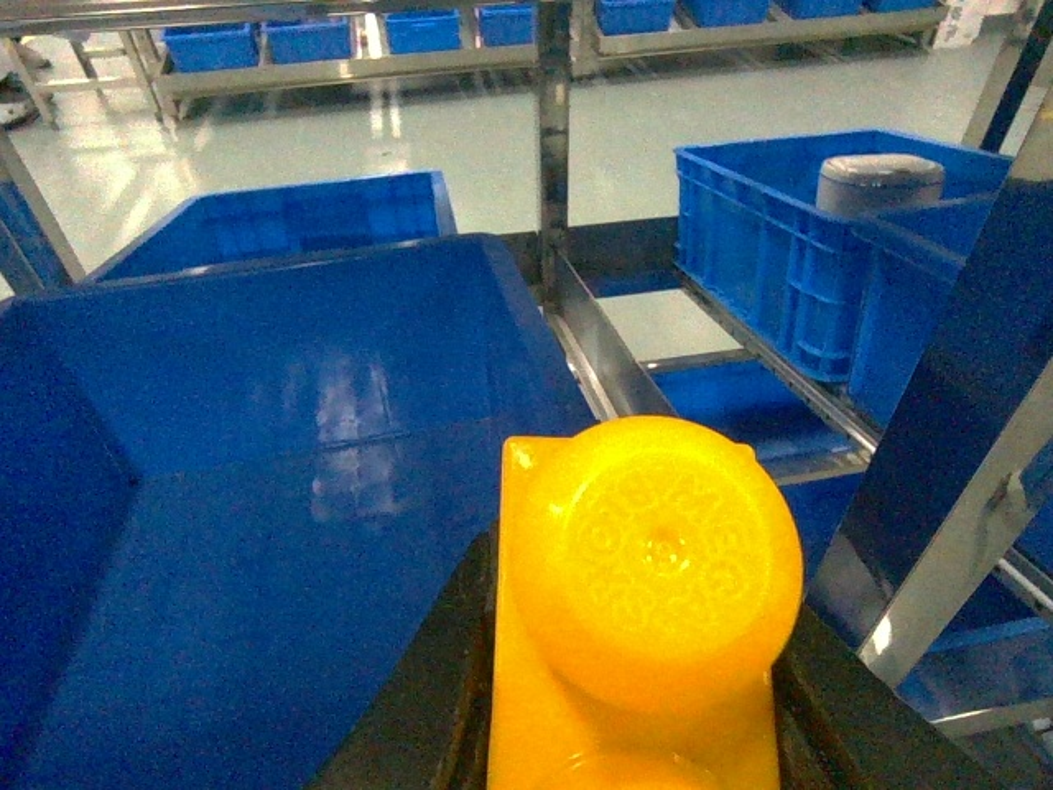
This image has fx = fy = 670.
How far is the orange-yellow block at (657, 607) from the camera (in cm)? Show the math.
Physical size: about 3.1 cm
Endpoints: (497, 599), (796, 614)
Size in the image = sqrt((796 - 497)^2 + (614 - 599)^2) = 299 px
Distance from the camera = focal length * physical size / size in the image = 670 * 3.1 / 299 = 6.9 cm
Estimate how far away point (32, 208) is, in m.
0.79
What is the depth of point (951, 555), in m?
0.23
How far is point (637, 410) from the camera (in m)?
0.61
